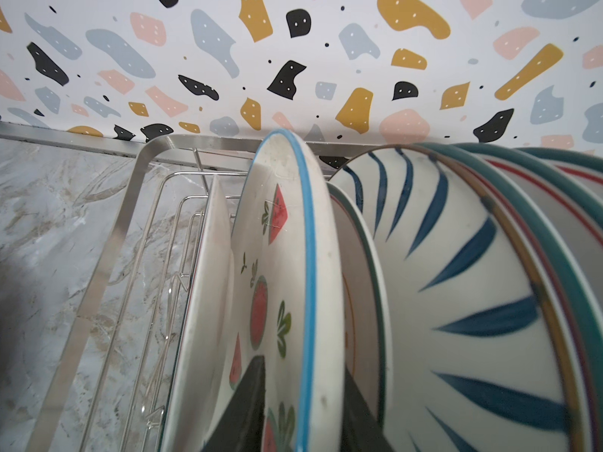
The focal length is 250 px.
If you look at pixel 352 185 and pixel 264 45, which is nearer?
pixel 352 185

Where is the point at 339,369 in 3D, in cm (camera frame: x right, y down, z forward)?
(0.8, 2.9, 5.5)

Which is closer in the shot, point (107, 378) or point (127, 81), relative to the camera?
point (107, 378)

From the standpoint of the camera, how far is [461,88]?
0.252 metres

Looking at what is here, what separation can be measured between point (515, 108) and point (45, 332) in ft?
1.658

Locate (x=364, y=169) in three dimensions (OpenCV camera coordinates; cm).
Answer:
(3.8, -3.2, 15.5)

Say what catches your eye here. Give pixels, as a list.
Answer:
- watermelon plate (286,242)

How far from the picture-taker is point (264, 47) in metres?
0.241

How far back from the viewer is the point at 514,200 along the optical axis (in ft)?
0.265

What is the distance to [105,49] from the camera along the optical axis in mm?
256

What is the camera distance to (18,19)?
23.9 centimetres

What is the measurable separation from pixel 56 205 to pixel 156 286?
0.162 m

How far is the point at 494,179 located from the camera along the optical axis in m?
0.088

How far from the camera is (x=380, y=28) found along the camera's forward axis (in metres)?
0.218

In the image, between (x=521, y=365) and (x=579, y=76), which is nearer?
(x=521, y=365)

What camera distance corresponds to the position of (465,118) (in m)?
0.279

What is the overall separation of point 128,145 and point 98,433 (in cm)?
31.4

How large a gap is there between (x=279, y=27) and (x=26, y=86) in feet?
1.072
